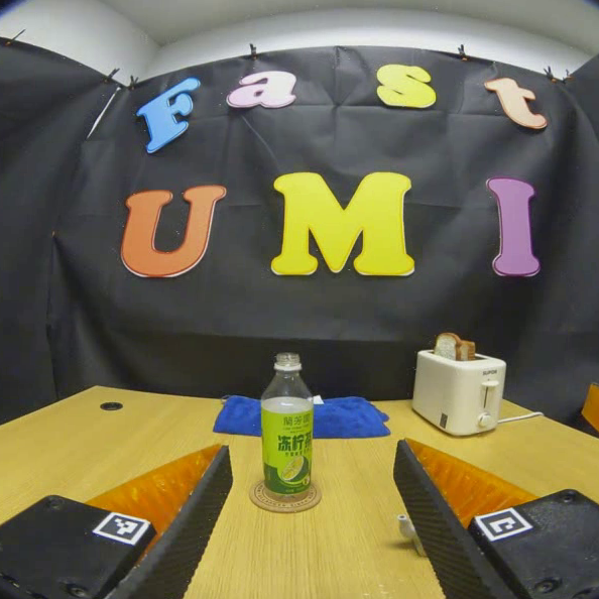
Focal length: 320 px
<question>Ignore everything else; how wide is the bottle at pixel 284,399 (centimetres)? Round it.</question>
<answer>Around 5 centimetres</answer>
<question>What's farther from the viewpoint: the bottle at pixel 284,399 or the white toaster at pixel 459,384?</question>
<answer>The white toaster</answer>
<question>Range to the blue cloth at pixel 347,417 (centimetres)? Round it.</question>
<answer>Around 57 centimetres</answer>
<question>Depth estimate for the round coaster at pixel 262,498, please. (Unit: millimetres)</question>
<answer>Around 323 millimetres</answer>
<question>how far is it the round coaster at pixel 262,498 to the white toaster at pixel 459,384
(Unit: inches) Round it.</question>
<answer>Around 14 inches</answer>
